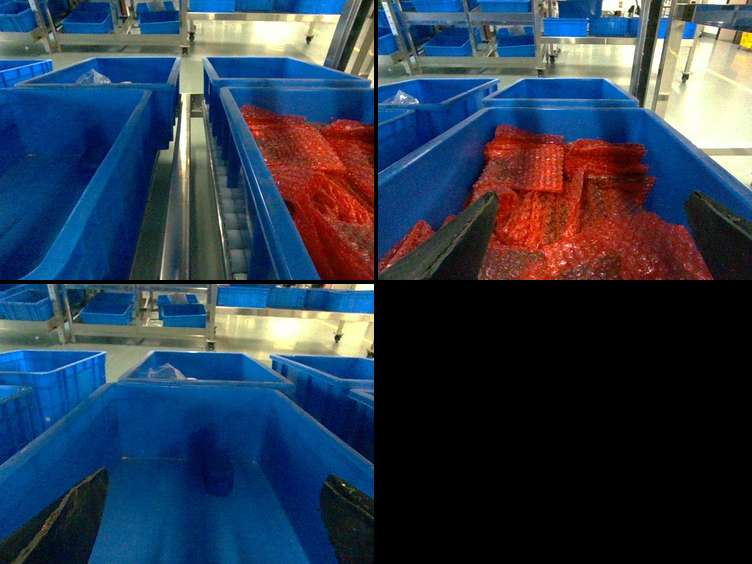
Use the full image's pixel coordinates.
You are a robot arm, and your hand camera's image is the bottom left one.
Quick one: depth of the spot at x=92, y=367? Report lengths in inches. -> 32.7 inches.
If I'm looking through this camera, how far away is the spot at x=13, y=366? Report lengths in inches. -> 35.6 inches.
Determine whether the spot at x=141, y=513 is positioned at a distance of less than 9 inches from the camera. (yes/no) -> No.
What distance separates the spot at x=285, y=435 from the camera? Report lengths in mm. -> 408 millimetres.
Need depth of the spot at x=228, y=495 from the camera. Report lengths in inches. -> 16.9 inches.
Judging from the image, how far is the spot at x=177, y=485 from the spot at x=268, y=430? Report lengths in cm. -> 19.6 centimetres.
